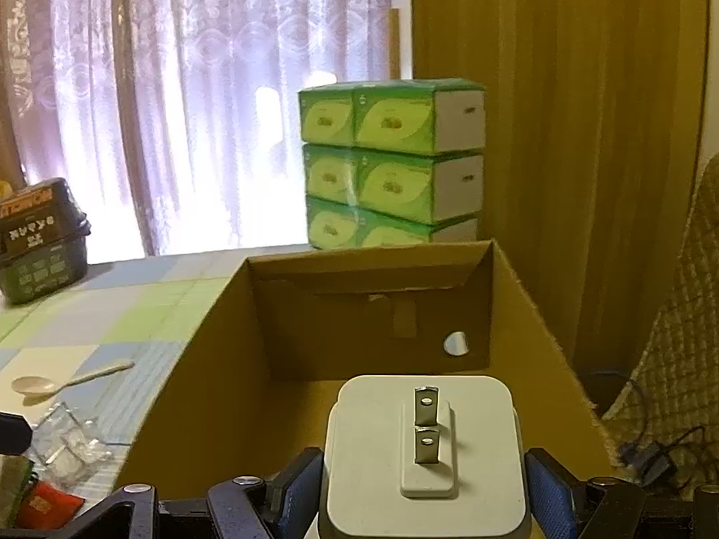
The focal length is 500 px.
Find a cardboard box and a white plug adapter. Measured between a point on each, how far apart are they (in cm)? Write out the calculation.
Cardboard box: at (250, 393), depth ≈ 39.1 cm
White plug adapter: at (424, 486), depth ≈ 12.0 cm
Offset in the image plane ≈ 14.2 cm
Depth offset = 39.1 - 12.0 = 27.1 cm
Straight-line distance = sqrt(offset in the image plane^2 + depth offset^2) = sqrt(14.2^2 + 27.1^2) = 30.6 cm
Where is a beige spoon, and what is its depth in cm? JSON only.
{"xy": [32, 387], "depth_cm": 44.4}
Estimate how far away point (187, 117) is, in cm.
139.8
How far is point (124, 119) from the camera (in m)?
1.31
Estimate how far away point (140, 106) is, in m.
1.32
